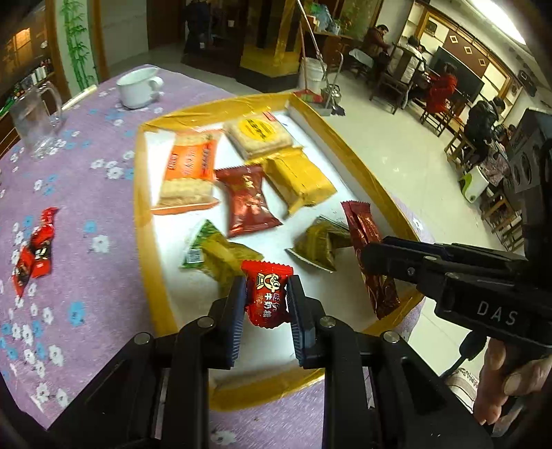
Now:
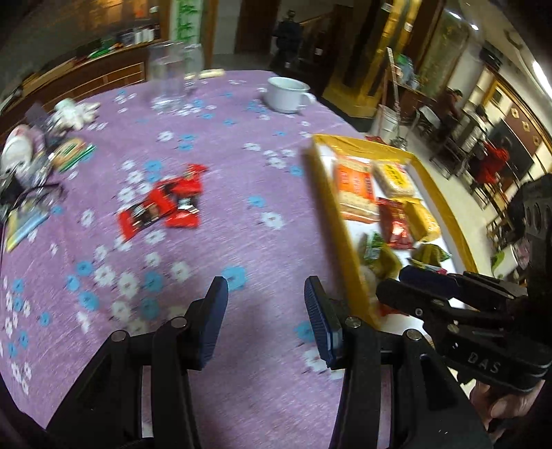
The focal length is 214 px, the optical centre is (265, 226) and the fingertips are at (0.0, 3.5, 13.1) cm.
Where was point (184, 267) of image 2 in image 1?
[49, 311]
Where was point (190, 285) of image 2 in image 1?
[54, 326]
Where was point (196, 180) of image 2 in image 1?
[50, 224]
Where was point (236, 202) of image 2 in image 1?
[76, 234]
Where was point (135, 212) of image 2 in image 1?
[17, 272]
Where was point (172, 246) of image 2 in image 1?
[41, 294]
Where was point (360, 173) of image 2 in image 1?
[198, 146]
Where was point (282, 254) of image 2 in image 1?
[107, 280]
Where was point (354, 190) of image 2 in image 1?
[182, 174]
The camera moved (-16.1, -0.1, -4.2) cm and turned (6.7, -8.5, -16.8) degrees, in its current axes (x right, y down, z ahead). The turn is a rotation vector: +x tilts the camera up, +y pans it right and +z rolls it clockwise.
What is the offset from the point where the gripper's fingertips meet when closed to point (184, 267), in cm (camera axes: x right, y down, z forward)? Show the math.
Match in image 1: (49, 311)
Lens distortion: too large to triangulate
Estimated depth: about 19.7 cm
Right of the camera: about -8.0 cm
Down from the camera: about 4.0 cm
Offset = (right, down, depth) - fingertips = (-8.0, 4.0, 19.7) - (0.0, 3.5, 13.1) = (-8.0, 0.5, 6.6) cm
Would the fingertips close on that exact spot? no
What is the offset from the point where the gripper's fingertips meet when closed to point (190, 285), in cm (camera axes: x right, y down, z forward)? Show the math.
Match in image 1: (54, 326)
Lens distortion: too large to triangulate
Estimated depth: about 18.8 cm
Right of the camera: about -7.1 cm
Down from the camera: about 5.6 cm
Offset = (right, down, depth) - fingertips = (-7.1, 5.6, 18.8) - (0.0, 3.5, 13.1) = (-7.1, 2.1, 5.7) cm
Would the fingertips close on that exact spot? no
